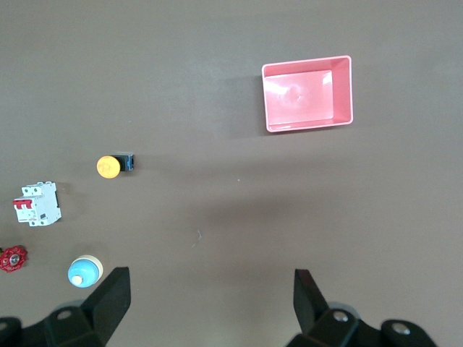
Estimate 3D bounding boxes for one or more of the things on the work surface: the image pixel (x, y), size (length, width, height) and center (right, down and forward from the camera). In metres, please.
white circuit breaker: [38, 206], [0.078, 0.044, 0.070], [-0.362, 0.056, 0.527] m
pink plastic tray: [310, 93], [0.138, 0.114, 0.059], [0.131, -0.137, 0.494] m

